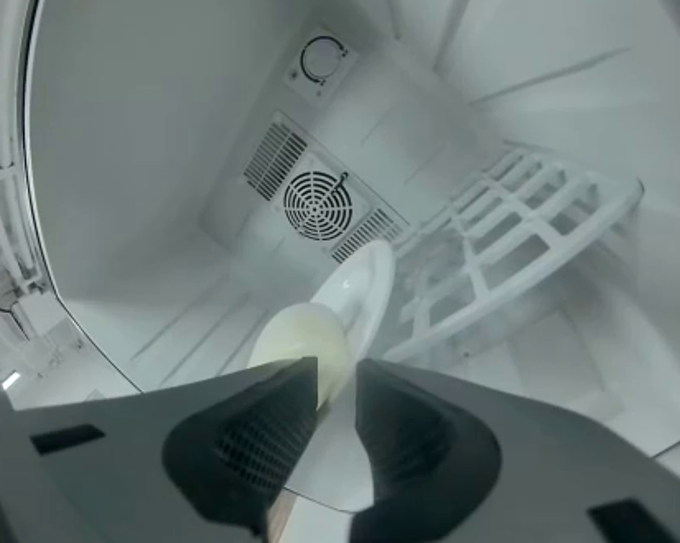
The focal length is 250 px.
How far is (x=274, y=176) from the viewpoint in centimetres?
26.4

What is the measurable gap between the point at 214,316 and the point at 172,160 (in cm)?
19.2

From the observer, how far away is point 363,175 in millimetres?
237

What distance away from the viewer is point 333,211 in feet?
0.85

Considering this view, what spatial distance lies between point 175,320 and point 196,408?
25.3 cm

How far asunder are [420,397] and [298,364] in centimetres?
5.3

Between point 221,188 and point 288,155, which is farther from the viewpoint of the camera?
point 221,188

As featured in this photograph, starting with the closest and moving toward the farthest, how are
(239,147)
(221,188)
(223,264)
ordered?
(239,147) → (221,188) → (223,264)

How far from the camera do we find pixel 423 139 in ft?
0.66

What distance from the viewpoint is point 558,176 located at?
0.310 feet

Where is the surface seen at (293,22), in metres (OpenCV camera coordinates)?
(-0.041, -0.220, 0.154)

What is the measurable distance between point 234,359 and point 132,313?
5.09 inches

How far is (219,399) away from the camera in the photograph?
0.07 m

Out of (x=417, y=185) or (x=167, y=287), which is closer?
(x=417, y=185)

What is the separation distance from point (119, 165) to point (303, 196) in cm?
17.7

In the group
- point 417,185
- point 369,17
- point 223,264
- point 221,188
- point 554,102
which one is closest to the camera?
point 554,102

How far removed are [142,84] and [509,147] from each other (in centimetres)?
27.2

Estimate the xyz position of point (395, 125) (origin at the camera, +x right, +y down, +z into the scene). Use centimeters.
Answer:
(5.3, -13.3, 20.2)

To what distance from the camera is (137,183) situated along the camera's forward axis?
0.18m

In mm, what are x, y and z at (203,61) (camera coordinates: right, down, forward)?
(-105, -155, 133)

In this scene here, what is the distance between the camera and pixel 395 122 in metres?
0.20

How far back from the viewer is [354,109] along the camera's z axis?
20.3 cm
